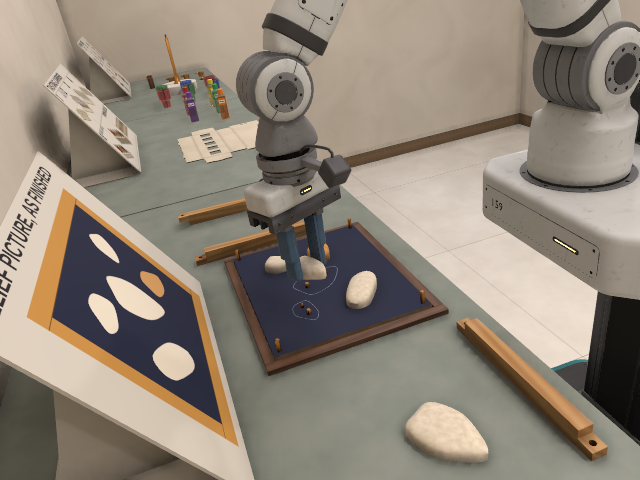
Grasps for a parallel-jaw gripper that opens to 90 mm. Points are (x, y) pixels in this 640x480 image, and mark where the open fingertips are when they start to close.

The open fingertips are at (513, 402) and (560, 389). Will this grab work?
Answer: Yes

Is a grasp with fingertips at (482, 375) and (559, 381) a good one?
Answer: Yes

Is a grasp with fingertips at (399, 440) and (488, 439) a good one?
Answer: Yes

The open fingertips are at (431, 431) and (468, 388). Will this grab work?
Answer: No

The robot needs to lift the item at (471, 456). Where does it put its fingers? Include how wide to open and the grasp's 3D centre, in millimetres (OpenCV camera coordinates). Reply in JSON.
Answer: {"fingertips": [[432, 465], [464, 410]], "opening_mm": 77, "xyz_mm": [128, 195, 514]}

